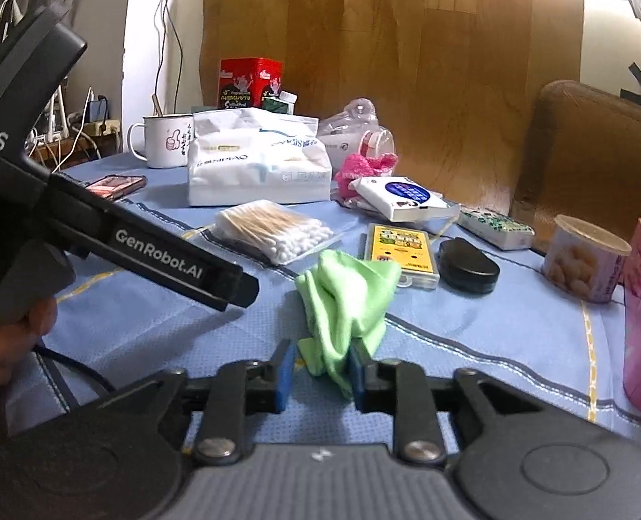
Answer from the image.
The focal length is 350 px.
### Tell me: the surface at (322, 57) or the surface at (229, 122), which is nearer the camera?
surface at (229, 122)

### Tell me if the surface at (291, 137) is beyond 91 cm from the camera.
no

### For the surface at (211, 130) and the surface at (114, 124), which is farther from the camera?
surface at (114, 124)

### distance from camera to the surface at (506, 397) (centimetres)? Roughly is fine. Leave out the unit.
8

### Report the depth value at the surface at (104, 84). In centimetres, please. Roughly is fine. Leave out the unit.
73

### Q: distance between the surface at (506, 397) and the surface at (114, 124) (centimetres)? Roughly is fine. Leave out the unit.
94

